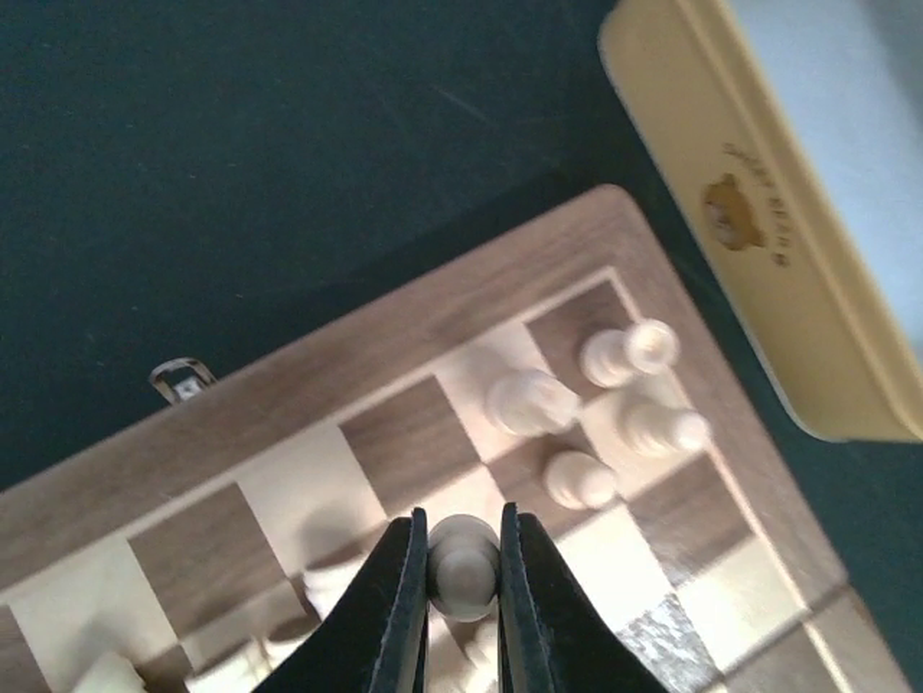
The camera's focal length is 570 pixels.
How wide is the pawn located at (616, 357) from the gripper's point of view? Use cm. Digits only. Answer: 1.2
